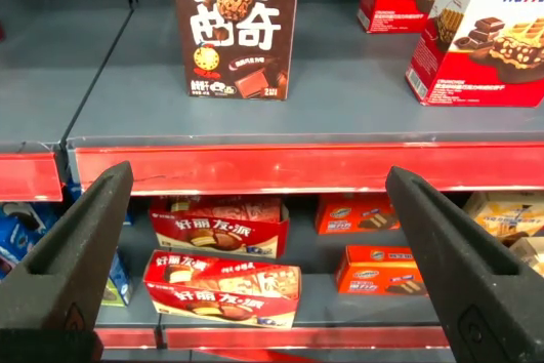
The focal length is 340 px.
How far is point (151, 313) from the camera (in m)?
0.568
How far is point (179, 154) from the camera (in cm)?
26.4
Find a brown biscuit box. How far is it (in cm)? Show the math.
Location: (236, 31)
Endpoints: (182, 49), (291, 49)
Size in the image = 291 - 182 = 109 px
Real size ≈ 9.0 cm
Depth = focal length * real size / size in the image = 340 * 9.0 / 109 = 28.1 cm
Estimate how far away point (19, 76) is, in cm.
34.8
